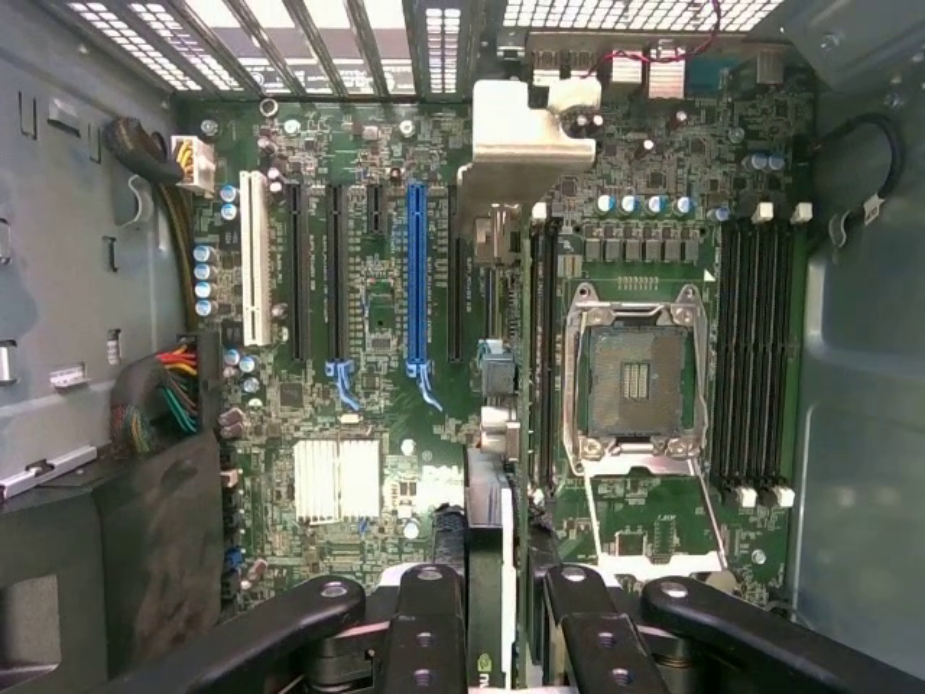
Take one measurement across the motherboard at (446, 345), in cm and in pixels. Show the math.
True size ≈ 30.2 cm
Edges: (226, 351), (798, 336)
Size in pixels = √((798 - 226)² + (351 - 336)²) = 572 px
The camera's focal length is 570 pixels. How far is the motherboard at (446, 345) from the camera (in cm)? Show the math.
Depth = focal length · true size / size in pixels = 570 · 30.2 / 572 = 30.1 cm
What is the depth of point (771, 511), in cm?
31.4
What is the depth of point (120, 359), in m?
0.242
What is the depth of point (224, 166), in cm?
28.8
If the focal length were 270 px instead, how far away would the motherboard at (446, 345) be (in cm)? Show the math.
Depth = focal length · true size / size in pixels = 270 · 30.2 / 572 = 14.3 cm
